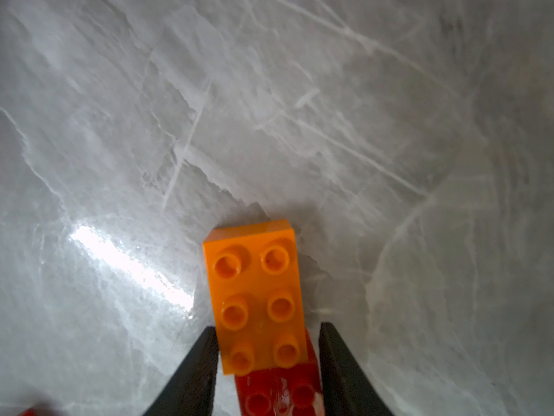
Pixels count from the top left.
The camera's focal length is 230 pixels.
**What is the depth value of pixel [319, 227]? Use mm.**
101 millimetres, roughly.

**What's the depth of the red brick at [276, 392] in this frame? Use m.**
Depth: 0.085 metres.

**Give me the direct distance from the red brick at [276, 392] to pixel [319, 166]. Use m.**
It comes to 0.081 metres.

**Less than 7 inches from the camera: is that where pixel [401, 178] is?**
Yes.

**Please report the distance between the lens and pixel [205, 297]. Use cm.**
Looks like 10.0 centimetres.

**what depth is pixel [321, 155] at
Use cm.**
Close to 9.7 centimetres.

